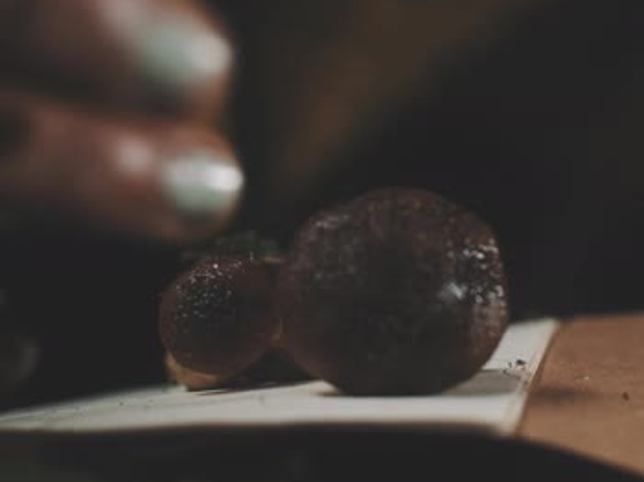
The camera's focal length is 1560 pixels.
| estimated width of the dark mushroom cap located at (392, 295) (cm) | 2.5 |
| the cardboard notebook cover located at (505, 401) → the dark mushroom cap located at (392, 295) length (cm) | 1.9 |
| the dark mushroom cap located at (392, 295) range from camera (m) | 0.172 |
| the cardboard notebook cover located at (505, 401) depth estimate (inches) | 6.3 |
